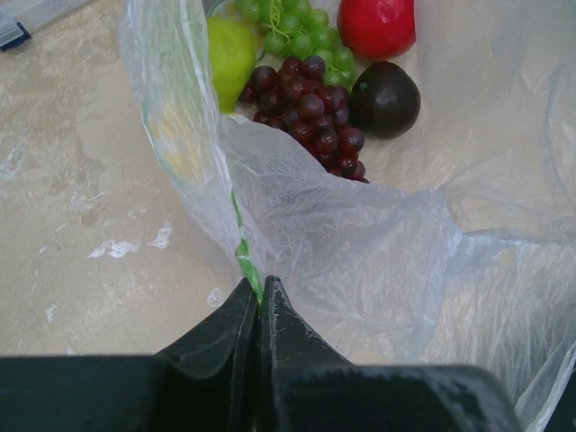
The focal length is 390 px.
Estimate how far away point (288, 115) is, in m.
0.30
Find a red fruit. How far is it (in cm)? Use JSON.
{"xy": [374, 22], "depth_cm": 31.8}
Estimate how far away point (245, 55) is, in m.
0.30
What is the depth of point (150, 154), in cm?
33.4
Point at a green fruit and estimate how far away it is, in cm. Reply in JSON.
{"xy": [231, 40], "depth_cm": 28.5}
